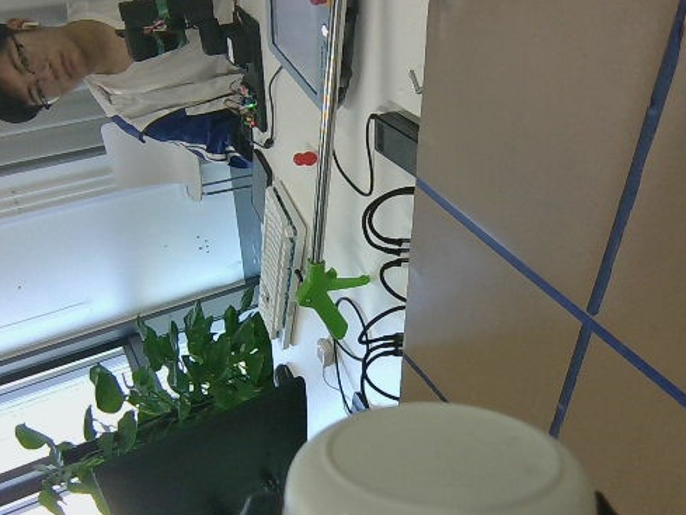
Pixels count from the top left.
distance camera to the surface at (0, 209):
335.5 cm
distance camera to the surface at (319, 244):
91.8 cm
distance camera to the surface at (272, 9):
96.8 cm
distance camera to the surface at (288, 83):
105.8 cm
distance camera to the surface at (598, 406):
50.0 cm
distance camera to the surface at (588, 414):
51.3 cm
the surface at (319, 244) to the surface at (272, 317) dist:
56.8 cm
